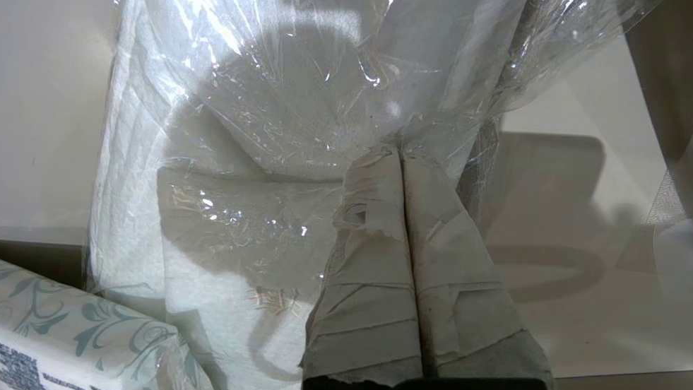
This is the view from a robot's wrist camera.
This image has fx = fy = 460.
<question>Which is at a greater distance from the camera, point (244,301) or point (110,0)?</question>
<answer>Point (244,301)</answer>
<question>Which is at a greater distance from the camera, point (256,196) or point (381,9)?</question>
<answer>Point (256,196)</answer>
<question>At what distance from the camera does point (259,92) appear?</question>
<answer>14.6 cm</answer>
<question>Estimate depth: point (181,93).</question>
<answer>14.8 cm</answer>
<question>What's the z-distance of point (204,111) from the camera?</question>
<answer>15.0 cm</answer>
